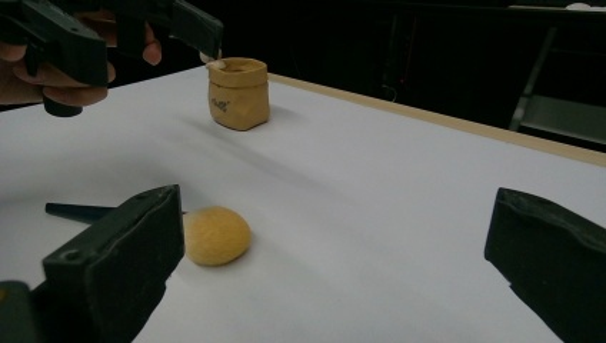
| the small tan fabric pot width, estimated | 3.0 in |
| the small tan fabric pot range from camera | 15.1 in |
